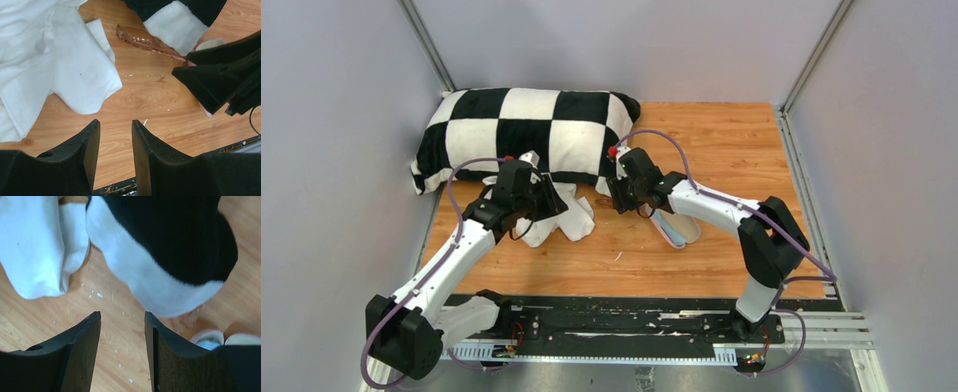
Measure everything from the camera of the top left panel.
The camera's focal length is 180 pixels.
Ignoring left-right and up-down, how far ahead of the fingers along the tool axis is the white cloth at (21,61)? Measure in inches. Answer in a sentence.
=> Looking down the gripper's axis, the fingertips are behind the white cloth at (21,61) by 2.6 inches.
Horizontally speaking, is the white cloth at (21,61) right of the tool tip? Write 1 for yes and 0 for no.
=> 0
